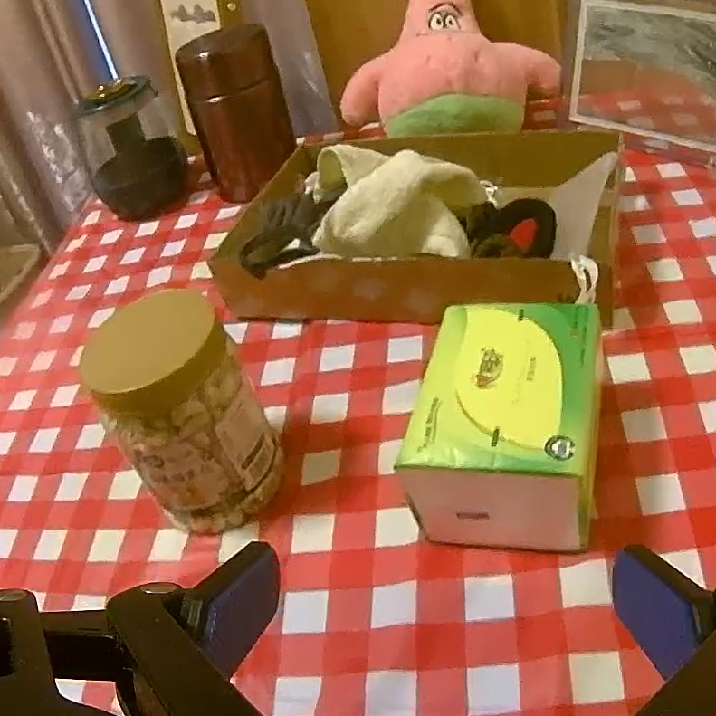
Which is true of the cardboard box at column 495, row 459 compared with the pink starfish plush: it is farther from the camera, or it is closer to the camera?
Closer
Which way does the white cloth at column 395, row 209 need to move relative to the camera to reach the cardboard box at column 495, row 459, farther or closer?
Closer
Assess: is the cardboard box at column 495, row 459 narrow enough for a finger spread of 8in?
Yes
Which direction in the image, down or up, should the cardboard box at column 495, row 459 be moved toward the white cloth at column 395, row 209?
Up
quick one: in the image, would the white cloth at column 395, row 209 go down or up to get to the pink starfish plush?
Up
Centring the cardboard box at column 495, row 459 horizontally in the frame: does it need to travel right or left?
Left
